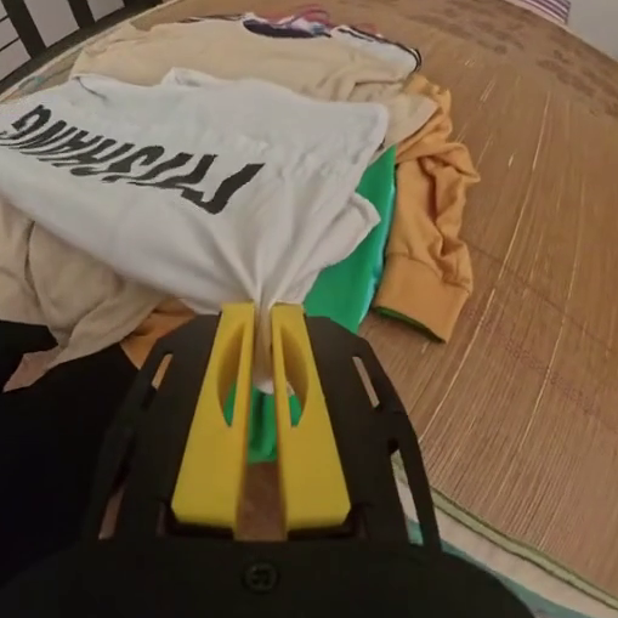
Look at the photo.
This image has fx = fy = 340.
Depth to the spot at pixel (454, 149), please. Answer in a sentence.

Looking through the camera, the spot at pixel (454, 149) is about 16.7 inches away.

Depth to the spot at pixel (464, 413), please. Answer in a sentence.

Looking through the camera, the spot at pixel (464, 413) is about 13.0 inches away.

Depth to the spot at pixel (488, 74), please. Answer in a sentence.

Looking through the camera, the spot at pixel (488, 74) is about 26.5 inches away.

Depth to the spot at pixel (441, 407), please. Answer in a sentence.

Looking through the camera, the spot at pixel (441, 407) is about 13.1 inches away.

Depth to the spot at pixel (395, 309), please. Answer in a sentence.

Looking through the camera, the spot at pixel (395, 309) is about 13.4 inches away.

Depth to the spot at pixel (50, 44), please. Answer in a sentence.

Looking through the camera, the spot at pixel (50, 44) is about 72.7 inches away.

